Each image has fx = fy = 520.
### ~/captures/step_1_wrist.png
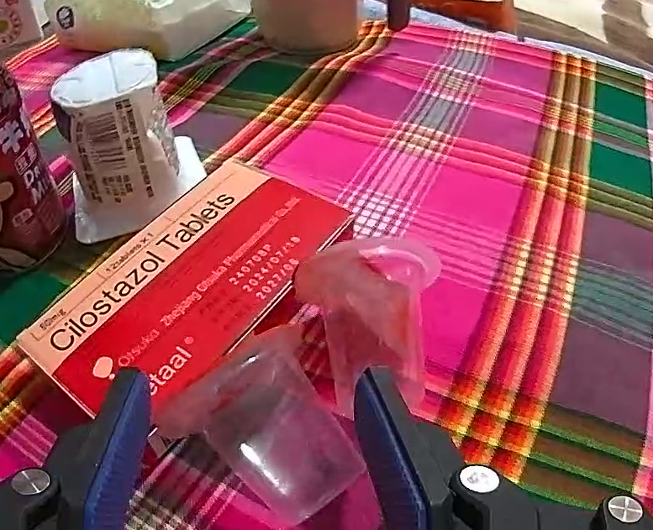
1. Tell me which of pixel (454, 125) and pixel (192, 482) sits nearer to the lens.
Pixel (192, 482)
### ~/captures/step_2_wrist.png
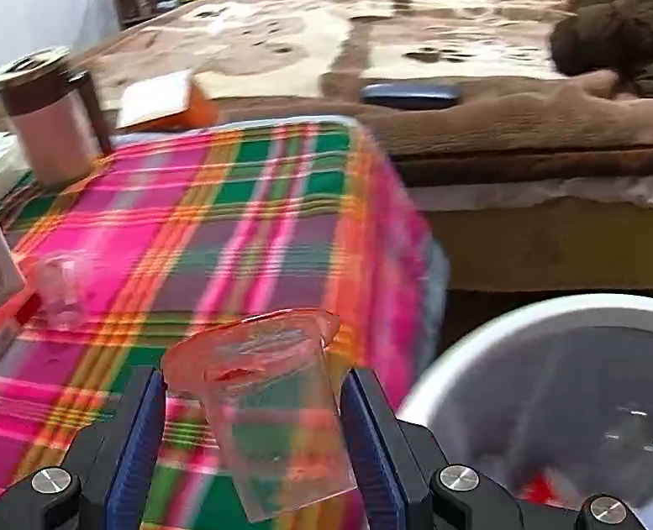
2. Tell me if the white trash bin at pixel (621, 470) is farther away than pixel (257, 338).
Yep
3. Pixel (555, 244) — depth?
63.1 cm
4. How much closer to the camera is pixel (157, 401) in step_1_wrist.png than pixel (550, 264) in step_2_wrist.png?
51.7 cm
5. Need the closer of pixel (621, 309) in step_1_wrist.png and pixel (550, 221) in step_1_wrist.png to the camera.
Pixel (621, 309) in step_1_wrist.png
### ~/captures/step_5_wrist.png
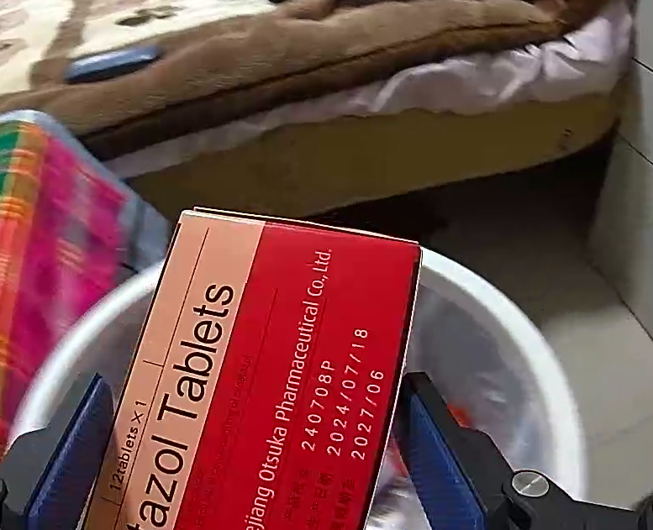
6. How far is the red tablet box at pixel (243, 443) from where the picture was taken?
10.0 cm
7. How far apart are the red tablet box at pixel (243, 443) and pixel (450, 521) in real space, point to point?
4.4 cm
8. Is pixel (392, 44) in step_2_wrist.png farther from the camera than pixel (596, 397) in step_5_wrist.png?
Yep
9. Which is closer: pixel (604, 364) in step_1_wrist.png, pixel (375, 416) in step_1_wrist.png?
Pixel (375, 416) in step_1_wrist.png
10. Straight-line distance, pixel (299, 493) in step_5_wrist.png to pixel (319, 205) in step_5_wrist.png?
62.3 cm
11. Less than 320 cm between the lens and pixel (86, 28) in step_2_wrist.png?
Yep
